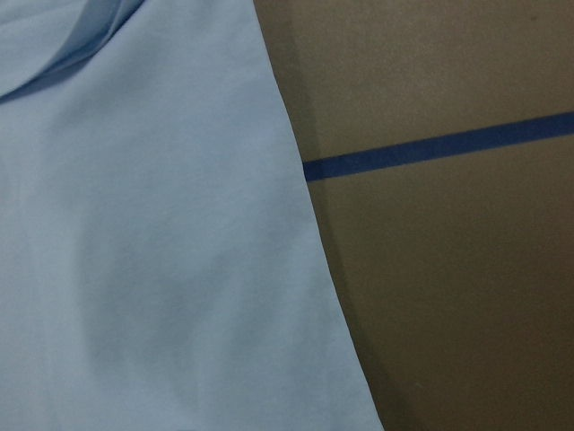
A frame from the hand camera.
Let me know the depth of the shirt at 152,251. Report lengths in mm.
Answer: approx. 194mm
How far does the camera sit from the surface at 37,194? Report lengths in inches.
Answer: approx. 8.2in
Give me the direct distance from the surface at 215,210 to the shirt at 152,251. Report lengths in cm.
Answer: approx. 3.6cm
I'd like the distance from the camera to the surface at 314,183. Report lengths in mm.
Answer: approx. 196mm
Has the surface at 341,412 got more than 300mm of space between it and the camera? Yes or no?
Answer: no
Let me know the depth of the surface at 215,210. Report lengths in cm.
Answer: approx. 19.1cm
